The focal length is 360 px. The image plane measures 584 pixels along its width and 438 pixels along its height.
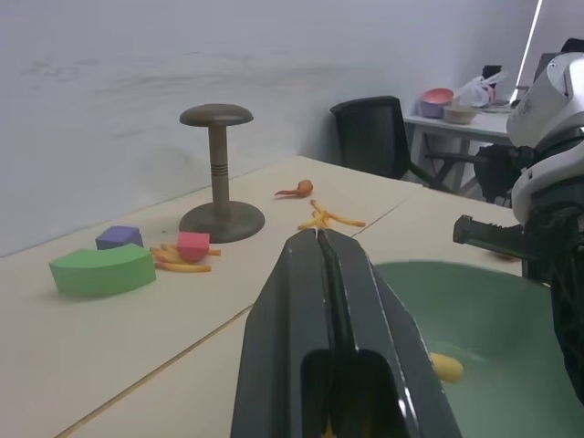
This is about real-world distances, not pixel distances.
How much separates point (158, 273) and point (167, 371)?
0.536ft

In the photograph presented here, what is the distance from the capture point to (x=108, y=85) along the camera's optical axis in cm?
55.5

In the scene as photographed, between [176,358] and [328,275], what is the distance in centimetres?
31.3

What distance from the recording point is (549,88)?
0.221m

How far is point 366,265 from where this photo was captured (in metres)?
0.073

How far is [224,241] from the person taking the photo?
0.532m

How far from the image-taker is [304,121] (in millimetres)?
895

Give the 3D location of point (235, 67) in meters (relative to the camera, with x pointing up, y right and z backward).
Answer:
(0.308, -0.112, -0.720)

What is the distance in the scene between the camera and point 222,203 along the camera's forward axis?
0.575 metres

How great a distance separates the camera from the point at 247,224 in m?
0.556

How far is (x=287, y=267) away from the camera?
0.238 ft

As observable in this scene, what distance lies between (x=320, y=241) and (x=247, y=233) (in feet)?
1.538

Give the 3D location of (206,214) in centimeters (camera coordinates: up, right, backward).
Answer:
(0.9, -14.1, -60.0)

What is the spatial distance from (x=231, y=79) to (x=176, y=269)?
1.408 ft

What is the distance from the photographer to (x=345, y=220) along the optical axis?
2.007 ft

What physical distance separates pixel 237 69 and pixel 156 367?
23.28 inches

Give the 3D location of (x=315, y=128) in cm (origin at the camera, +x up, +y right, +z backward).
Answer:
(23.7, 6.0, -92.7)
